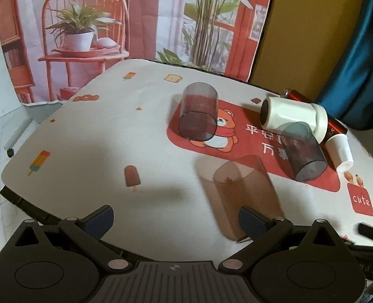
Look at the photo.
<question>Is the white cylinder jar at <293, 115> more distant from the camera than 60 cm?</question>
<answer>No.</answer>
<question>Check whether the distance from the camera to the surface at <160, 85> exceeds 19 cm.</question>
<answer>Yes.</answer>
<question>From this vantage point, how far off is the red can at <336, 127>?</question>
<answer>Around 34.9 cm.</answer>
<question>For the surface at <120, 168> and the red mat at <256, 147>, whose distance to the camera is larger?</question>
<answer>The red mat at <256, 147>.</answer>
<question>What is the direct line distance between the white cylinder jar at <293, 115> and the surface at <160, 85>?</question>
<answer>Around 29.3 cm.</answer>
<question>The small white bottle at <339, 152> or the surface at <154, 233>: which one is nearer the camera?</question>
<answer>The surface at <154, 233>.</answer>
